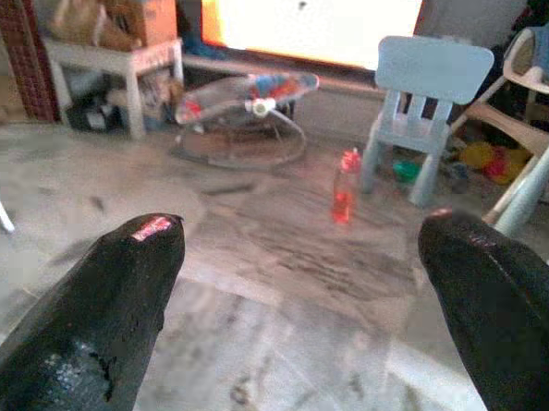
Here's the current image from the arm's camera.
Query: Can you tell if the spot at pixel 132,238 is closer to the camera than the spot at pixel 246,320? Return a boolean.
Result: True
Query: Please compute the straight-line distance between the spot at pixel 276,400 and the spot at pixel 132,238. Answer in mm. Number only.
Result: 868
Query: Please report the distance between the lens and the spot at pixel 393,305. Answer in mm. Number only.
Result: 1078
